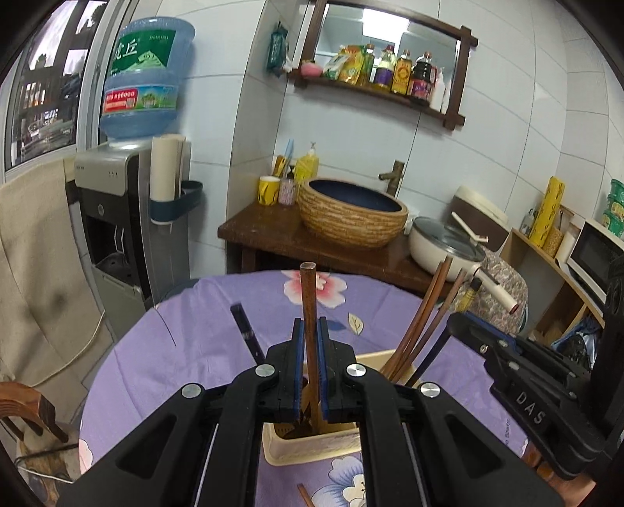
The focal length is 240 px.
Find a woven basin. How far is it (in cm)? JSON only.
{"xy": [350, 213], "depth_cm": 64.6}
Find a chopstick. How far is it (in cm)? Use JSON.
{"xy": [460, 279], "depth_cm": 19.1}
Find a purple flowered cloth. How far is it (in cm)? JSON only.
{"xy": [183, 342], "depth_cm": 32.7}
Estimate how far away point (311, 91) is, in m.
0.842
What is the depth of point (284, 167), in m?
0.973
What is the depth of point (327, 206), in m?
0.661
